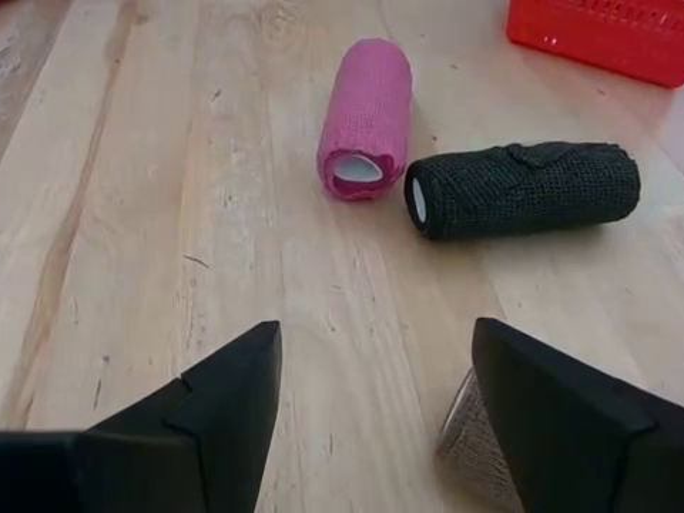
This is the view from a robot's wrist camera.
[request] Determine whether the point at (106, 230) is positioned at a distance of less than 310 millimeters from the camera. True or false?
[reply] true
[request] Estimate the camera's range to the point at (304, 382). Give it in millimeters.
[reply] Approximately 176 millimeters.
[request] If you measured straight from the point at (552, 415) to the point at (268, 289) with a ruler, what would you get? Give it in millimeters.
[reply] Roughly 143 millimeters in a straight line.
[request] camera to the point at (479, 47) distance pls
Give it in millimeters.
[reply] 348 millimeters, roughly.
[request] Need the farther of the point at (166, 107) and the point at (96, 228) from the camera.
[reply] The point at (166, 107) is the farther one.
[request] I'd like the distance from the camera to the point at (552, 415). Give it in millimeters.
[reply] Maybe 73 millimeters.
[request] what depth is the point at (268, 289) at
Give it in millimeters.
[reply] Roughly 200 millimeters from the viewpoint.
